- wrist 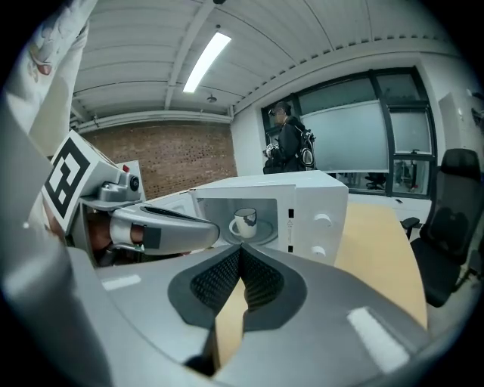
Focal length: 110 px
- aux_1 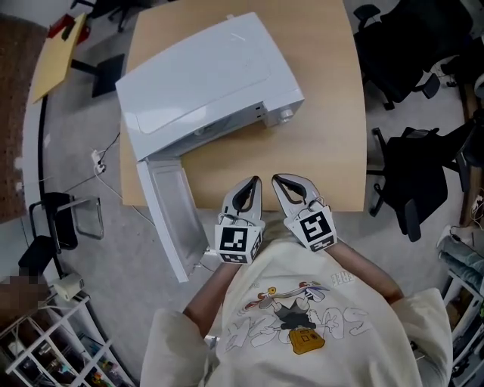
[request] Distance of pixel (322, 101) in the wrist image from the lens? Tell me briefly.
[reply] Roughly 1.65 m from the viewpoint.
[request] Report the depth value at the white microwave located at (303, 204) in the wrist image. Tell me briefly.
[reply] I'd say 0.20 m.
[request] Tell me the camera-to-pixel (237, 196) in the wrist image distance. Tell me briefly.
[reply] Estimated at 0.30 m.
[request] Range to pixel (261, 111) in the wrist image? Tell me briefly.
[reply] It's roughly 2.67 m from the lens.
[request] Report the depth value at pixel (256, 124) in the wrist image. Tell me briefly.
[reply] Its depth is about 2.64 m.
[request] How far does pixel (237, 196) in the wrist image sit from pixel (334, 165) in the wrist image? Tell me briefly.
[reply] 2.37 m
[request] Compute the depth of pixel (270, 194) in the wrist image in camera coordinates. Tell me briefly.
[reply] Looks like 0.26 m.
